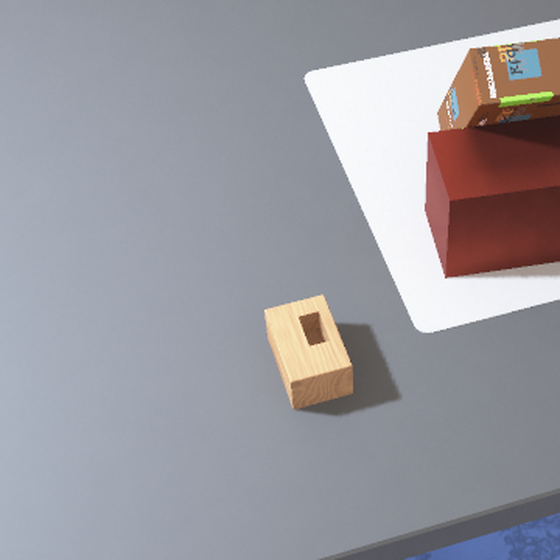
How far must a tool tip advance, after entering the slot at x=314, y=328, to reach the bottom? 1.8 centimetres
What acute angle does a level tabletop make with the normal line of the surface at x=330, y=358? 90°
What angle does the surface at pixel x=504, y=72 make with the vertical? 57°
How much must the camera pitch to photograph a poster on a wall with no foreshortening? 49°
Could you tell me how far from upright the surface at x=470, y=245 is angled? 0°
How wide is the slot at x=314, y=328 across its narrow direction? 1.4 centimetres
